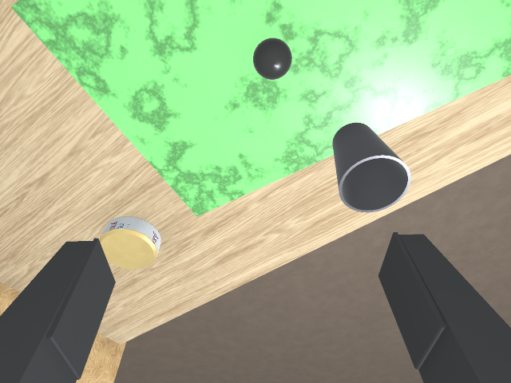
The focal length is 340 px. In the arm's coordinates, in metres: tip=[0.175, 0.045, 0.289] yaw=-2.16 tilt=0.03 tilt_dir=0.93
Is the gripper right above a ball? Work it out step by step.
Ball: at (272, 58)
Where the gripper would land: (251, 22)
Error right in the image ≈ 0.021 m
Error up in the image ≈ -0.024 m
Image right, in the arm's axes = (cos(yaw), sin(yaw)) = (cos(-2.16), sin(-2.16)) = (-0.556, -0.831)
Image up, in the arm's axes = (-sin(yaw), cos(yaw)) = (0.831, -0.556)
Move = error right × image right + error up × image up = 0.021 × (-0.556, -0.831) + (-0.024) × (0.831, -0.556) = (-0.032, -0.004) m
Goal = tip + move = (0.175, 0.045) + (-0.032, -0.004) = (0.143, 0.041) m
Length of the move = √((-0.032)² + (-0.004)²) = 0.032 m
Lined up (within 0.02 m)? 0.032 ≥ 0.02, so no
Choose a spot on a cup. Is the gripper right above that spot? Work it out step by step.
Cup: at (370, 175)
Where the gripper would land: (251, 22)
Error right in the image ≈ 0.142 m
Error up in the image ≈ -0.157 m
Image right, in the arm's axes = (cos(yaw), sin(yaw)) = (cos(-2.16), sin(-2.16)) = (-0.556, -0.831)
Image up, in the arm's axes = (-sin(yaw), cos(yaw)) = (0.831, -0.556)
Move = error right × image right + error up × image up = 0.142 × (-0.556, -0.831) + (-0.157) × (0.831, -0.556) = (-0.209, -0.031) m
Goal = tip + move = (0.175, 0.045) + (-0.209, -0.031) = (-0.034, 0.014) m
Length of the move = √((-0.209)² + (-0.031)²) = 0.211 m
Lined up (within 0.02 m)? 0.211 ≥ 0.02, so no
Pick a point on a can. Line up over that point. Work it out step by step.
Can: at (130, 242)
Where the gripper would land: (251, 22)
Error right in the image ≈ -0.174 m
Error up in the image ≈ -0.282 m
Image right, in the arm's axes = (cos(yaw), sin(yaw)) = (cos(-2.16), sin(-2.16)) = (-0.556, -0.831)
Image up, in the arm's axes = (-sin(yaw), cos(yaw)) = (0.831, -0.556)
Move = error right × image right + error up × image up = -0.174 × (-0.556, -0.831) + (-0.282) × (0.831, -0.556) = (-0.138, 0.301) m
Goal = tip + move = (0.175, 0.045) + (-0.138, 0.301) = (0.037, 0.346) m
Length of the move = √((-0.138)² + 0.301²) = 0.331 m
Lined up already (within 0.02 m)? 0.331 ≥ 0.02, so no
